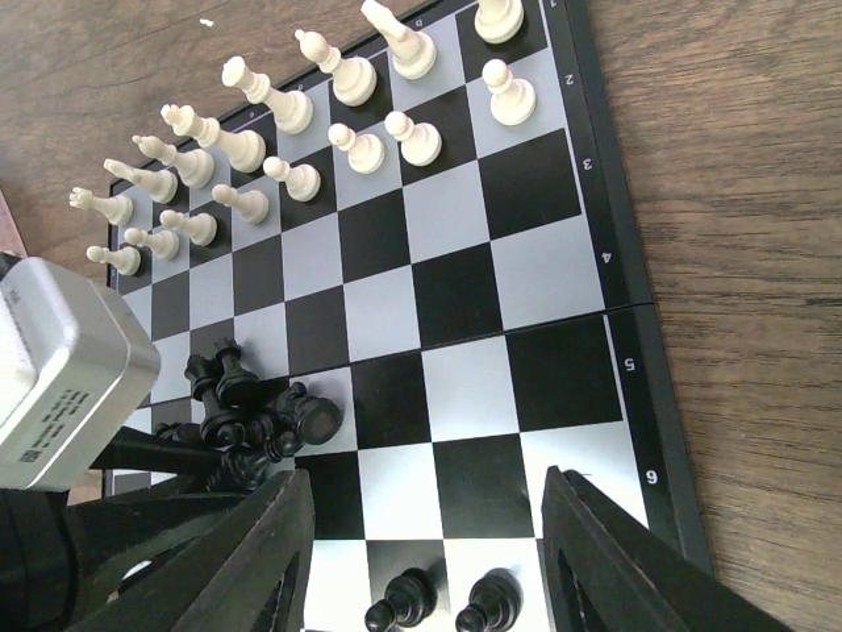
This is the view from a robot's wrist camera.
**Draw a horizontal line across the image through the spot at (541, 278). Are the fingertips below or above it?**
below

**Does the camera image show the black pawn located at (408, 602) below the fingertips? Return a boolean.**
true

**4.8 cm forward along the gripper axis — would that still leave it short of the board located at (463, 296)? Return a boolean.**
true

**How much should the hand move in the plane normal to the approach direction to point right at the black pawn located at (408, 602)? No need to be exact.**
1 cm left; 8 cm down

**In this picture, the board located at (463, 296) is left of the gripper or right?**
right

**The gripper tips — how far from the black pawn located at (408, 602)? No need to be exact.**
9 cm

